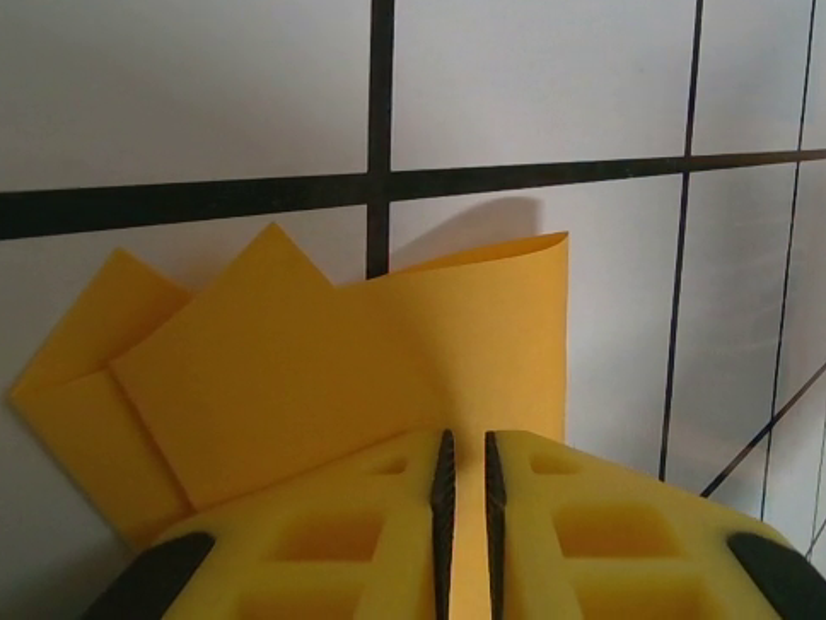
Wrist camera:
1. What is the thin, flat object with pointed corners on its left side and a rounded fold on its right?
It is a folded sheet of paper.
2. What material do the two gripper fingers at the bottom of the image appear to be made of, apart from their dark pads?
Moulded or printed plastic
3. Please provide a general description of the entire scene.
A folded piece of orange-yellow paper lies on a white surface marked with a grid of black lines. Two yellow gripper fingers with dark pads extend into view from the bottom edge, in front of the paper. The lighting is dim, and a soft shadow falls beside the paper's curved fold.
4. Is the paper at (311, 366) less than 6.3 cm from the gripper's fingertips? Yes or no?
yes
